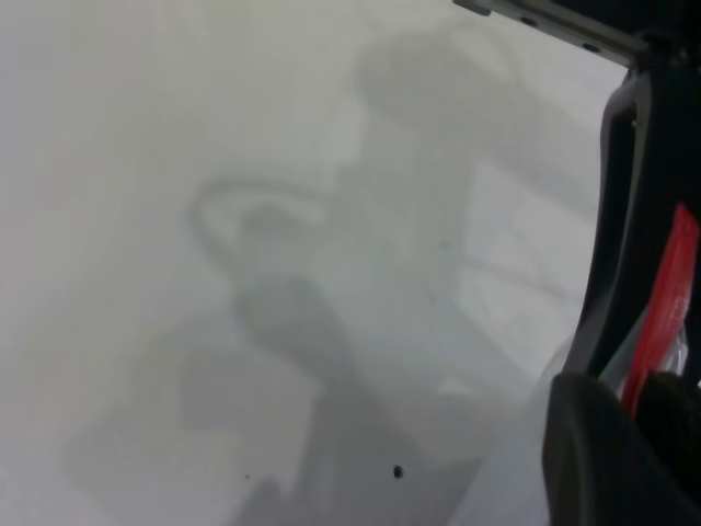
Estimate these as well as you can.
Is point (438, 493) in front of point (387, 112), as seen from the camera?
yes

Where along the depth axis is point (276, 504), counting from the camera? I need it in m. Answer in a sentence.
In camera coordinates, point (276, 504) has a depth of 0.239 m.

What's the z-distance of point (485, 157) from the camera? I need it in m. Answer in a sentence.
The distance between the lens and point (485, 157) is 0.358 m.

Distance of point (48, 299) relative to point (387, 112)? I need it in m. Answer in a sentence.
A straight line from point (387, 112) to point (48, 299) would be 0.186 m long.

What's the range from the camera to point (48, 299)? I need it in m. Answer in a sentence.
The camera's distance to point (48, 299) comes out to 0.240 m.

